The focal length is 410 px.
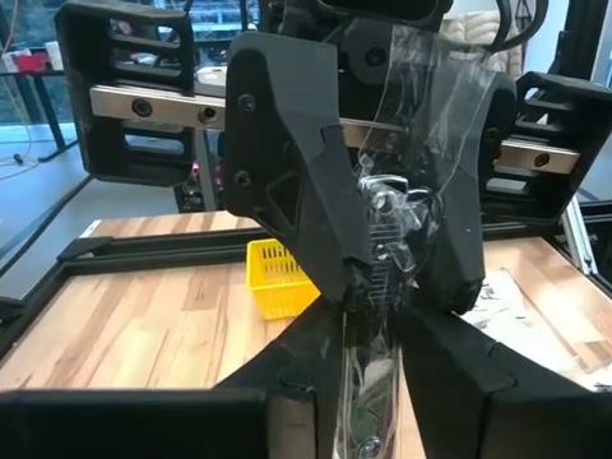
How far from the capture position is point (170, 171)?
0.510 ft

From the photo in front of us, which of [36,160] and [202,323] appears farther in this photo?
[36,160]

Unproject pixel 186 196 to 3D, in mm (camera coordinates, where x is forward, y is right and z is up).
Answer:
(2418, -673, 184)

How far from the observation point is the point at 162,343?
48.4 centimetres

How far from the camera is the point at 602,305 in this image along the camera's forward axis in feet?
1.557

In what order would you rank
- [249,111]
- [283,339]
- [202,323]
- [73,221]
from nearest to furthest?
[283,339], [249,111], [202,323], [73,221]

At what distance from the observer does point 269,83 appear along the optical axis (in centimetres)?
11.1

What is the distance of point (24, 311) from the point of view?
0.529 m

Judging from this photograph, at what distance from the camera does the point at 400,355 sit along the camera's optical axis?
3.77 inches

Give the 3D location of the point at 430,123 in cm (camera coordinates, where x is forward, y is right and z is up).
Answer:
(11.1, 3.4, 2.9)

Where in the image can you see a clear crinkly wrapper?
(423, 115)

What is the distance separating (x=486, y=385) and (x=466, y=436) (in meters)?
0.011

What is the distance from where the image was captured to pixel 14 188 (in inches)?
135.16

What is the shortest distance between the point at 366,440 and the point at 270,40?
0.356 feet

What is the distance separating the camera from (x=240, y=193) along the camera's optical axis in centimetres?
13.0

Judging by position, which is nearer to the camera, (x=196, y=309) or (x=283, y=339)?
(x=283, y=339)

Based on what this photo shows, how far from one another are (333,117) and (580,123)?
0.104 m

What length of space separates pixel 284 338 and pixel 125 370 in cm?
43.9
